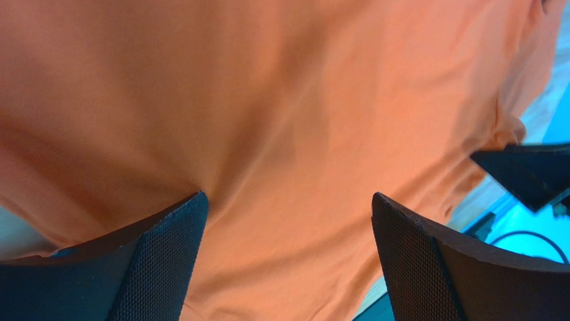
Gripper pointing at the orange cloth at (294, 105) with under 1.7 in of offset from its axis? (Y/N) Y
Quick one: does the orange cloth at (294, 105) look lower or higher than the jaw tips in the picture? higher
